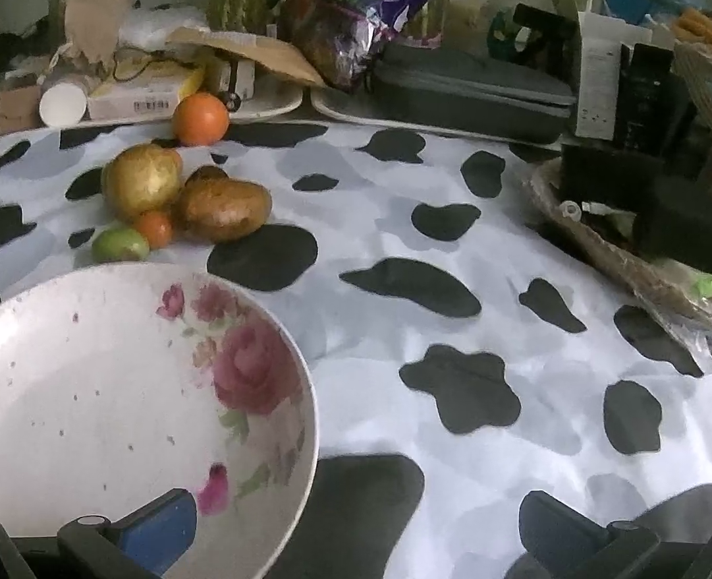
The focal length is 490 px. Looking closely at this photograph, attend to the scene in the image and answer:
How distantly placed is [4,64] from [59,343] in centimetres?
84.1

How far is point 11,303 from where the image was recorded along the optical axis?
8.71 inches

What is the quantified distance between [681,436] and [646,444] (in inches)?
1.29

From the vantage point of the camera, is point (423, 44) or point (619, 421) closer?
point (619, 421)

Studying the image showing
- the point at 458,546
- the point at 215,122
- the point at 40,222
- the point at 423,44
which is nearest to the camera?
the point at 458,546

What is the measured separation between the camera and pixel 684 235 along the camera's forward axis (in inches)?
12.36

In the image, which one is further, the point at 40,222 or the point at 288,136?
the point at 288,136

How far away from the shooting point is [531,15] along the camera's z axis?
523mm

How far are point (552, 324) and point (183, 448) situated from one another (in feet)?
0.752

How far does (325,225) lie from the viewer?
0.344 meters

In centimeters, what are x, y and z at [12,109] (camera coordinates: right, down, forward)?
(-36.1, -21.1, 41.1)

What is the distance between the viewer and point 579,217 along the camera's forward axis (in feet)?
1.246

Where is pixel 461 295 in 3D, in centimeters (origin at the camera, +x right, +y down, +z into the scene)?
(6.6, 0.3, 30.7)

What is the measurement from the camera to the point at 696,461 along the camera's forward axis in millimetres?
226

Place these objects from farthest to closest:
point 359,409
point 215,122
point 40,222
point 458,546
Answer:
point 215,122 > point 40,222 > point 359,409 > point 458,546

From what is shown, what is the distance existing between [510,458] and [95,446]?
0.196 m

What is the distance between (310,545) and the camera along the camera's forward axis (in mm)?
176

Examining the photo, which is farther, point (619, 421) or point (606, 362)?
point (606, 362)

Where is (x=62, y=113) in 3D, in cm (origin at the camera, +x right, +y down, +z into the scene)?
(-30.6, -20.0, 43.6)

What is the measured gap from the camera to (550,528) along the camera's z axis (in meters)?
0.103

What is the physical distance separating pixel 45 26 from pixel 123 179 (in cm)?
70.8

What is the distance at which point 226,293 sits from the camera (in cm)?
24.4
